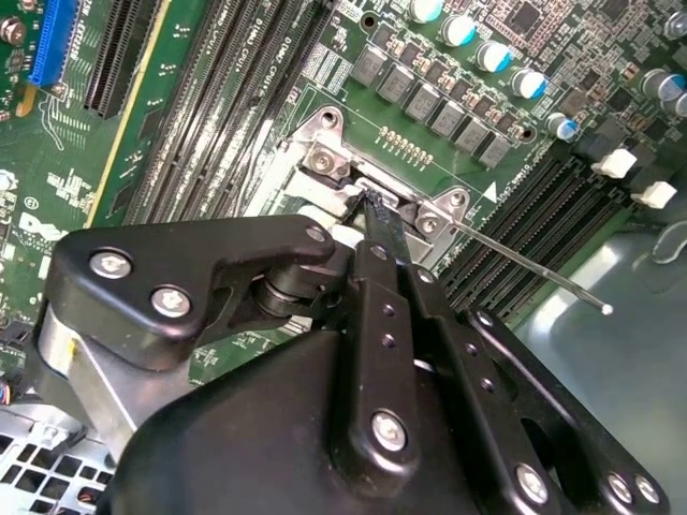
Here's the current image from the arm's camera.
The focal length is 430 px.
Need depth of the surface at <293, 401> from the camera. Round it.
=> 7 centimeters
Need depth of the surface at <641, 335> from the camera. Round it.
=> 14 centimeters
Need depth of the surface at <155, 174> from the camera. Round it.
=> 15 centimeters
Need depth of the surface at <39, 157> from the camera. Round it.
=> 15 centimeters
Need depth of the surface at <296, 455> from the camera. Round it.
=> 6 centimeters
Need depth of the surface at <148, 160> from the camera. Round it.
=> 15 centimeters
